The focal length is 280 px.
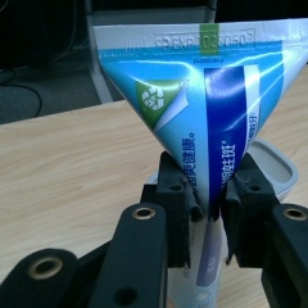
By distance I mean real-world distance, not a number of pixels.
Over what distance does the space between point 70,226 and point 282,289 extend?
322 millimetres

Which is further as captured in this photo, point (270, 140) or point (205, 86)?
point (270, 140)

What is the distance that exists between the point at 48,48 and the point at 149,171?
128.8 centimetres

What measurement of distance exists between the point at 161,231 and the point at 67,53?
2018 millimetres

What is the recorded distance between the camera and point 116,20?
5.199 feet

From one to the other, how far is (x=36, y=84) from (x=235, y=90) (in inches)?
71.00

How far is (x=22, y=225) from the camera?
35.2 centimetres

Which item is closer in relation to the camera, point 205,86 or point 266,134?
point 205,86

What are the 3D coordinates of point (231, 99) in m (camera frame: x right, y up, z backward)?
(0.023, 0.016, -0.082)

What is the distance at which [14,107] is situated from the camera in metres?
1.533

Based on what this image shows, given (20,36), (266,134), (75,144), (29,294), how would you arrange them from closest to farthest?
(29,294) → (75,144) → (266,134) → (20,36)

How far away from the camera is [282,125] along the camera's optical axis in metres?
0.507

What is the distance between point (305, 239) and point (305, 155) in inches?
17.73

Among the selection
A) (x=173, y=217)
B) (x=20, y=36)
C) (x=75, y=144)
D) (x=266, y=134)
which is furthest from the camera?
(x=20, y=36)

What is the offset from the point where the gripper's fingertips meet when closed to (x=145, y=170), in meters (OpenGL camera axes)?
(-0.030, -0.016, -0.308)

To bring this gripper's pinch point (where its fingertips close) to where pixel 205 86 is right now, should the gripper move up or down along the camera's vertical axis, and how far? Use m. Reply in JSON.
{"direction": "up", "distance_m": 0.027}

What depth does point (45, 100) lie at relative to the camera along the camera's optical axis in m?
1.585

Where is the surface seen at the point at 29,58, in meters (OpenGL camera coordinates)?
(-0.661, 0.513, -1.545)

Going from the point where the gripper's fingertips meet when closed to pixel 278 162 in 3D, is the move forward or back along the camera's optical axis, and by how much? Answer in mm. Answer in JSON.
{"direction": "forward", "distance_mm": 178}

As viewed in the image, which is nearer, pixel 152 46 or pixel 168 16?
pixel 152 46

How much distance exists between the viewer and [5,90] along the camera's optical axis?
1631 millimetres

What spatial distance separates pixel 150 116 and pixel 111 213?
0.979 ft

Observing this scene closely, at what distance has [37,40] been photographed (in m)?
1.416

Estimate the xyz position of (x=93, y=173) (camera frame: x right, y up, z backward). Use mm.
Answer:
(-87, -29, -412)

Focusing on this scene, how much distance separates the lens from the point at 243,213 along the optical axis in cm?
7.6

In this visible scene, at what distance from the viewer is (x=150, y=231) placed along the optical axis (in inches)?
2.55

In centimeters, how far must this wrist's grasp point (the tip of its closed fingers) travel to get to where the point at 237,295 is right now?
24.7
